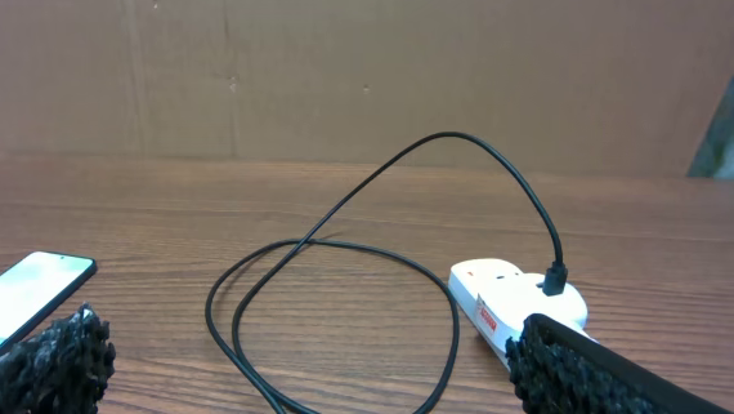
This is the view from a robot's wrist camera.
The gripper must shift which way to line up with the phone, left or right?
left
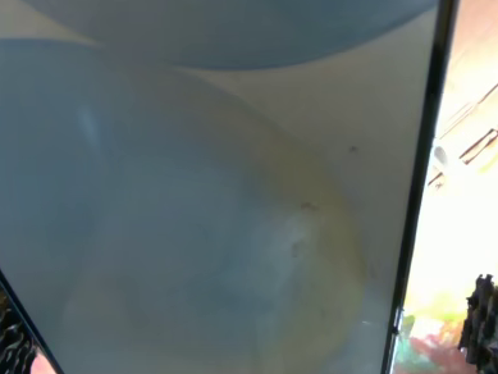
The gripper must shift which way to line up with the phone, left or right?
left
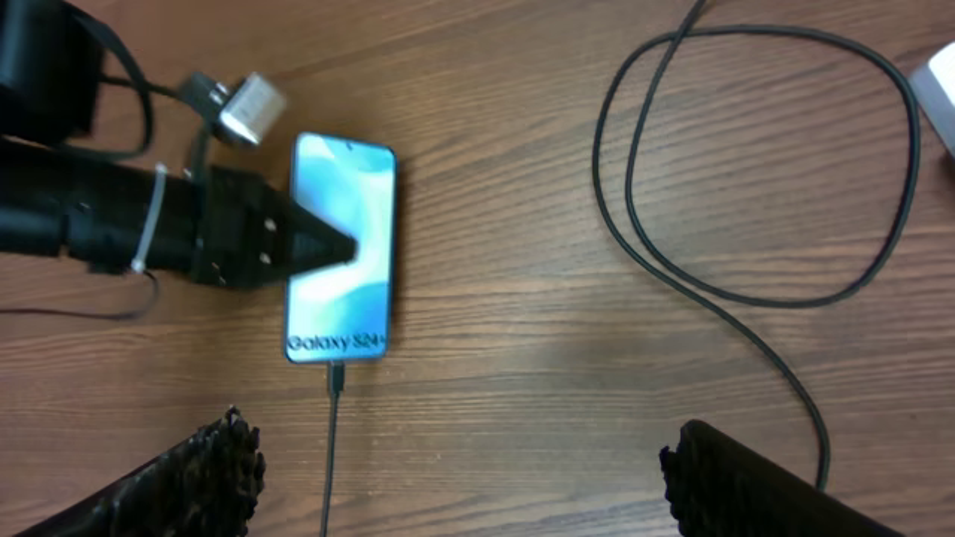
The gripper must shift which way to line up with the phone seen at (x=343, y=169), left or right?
left
